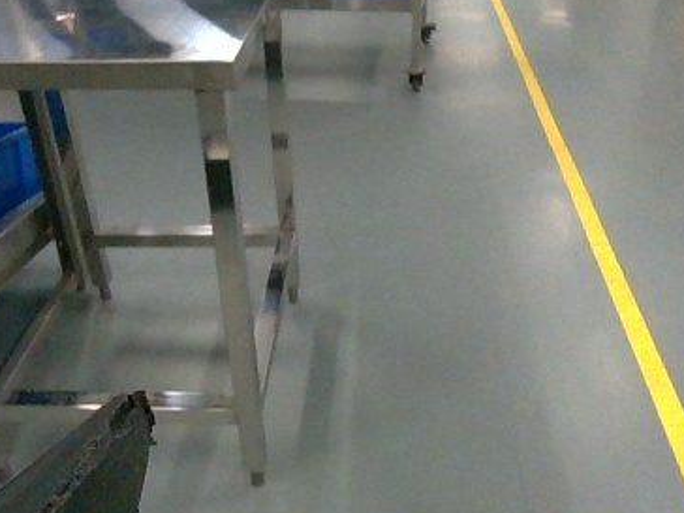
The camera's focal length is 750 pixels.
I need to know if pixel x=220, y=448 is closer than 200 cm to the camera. Yes
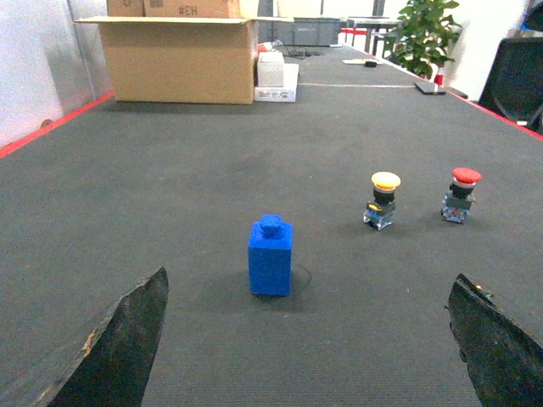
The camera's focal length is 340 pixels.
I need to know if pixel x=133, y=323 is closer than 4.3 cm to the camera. No
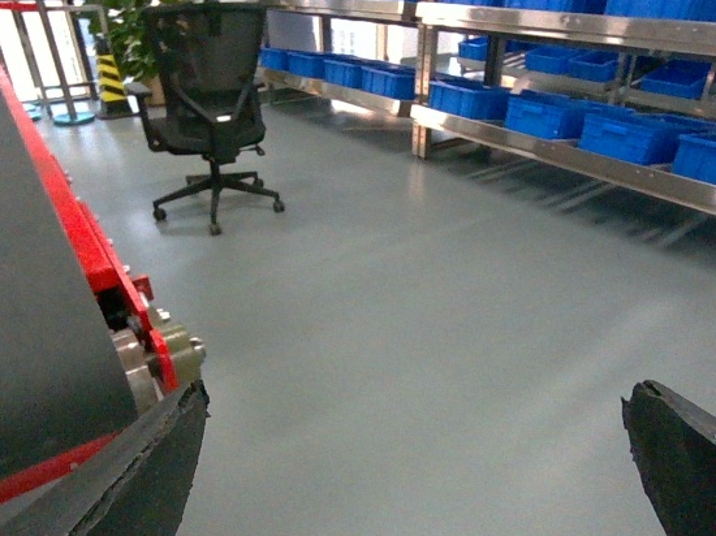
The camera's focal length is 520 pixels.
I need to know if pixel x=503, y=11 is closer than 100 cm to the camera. No
